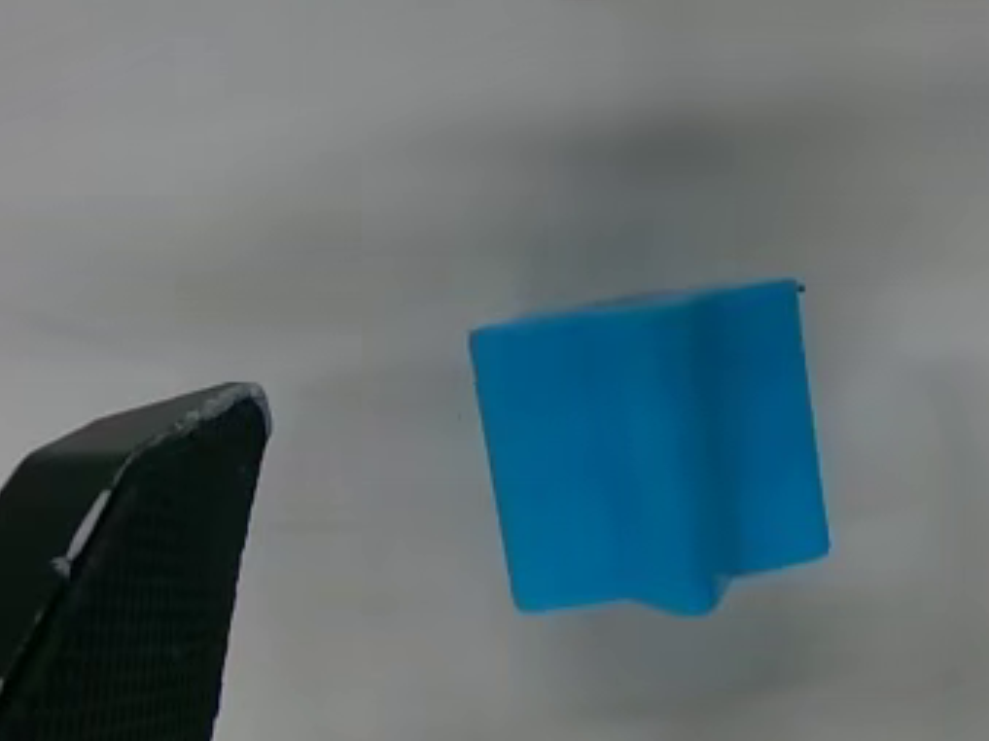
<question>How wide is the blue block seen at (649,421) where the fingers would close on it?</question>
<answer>3.0 cm</answer>
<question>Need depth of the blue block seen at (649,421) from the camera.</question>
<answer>10.5 cm</answer>
